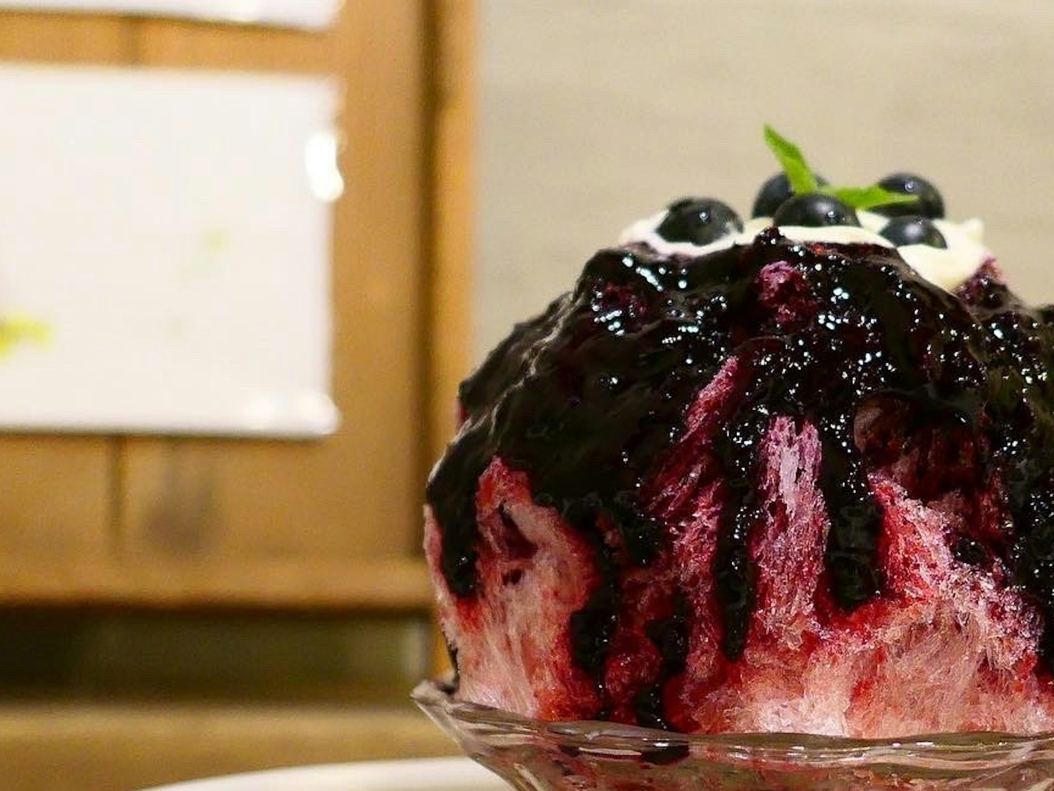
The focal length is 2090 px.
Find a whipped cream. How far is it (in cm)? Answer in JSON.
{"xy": [913, 255], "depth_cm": 37.7}
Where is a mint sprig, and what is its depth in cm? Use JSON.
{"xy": [813, 183], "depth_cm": 40.2}
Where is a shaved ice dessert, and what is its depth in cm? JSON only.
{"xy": [790, 550], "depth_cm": 34.2}
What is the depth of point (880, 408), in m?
0.350
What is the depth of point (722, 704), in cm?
34.3
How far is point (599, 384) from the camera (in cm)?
35.3
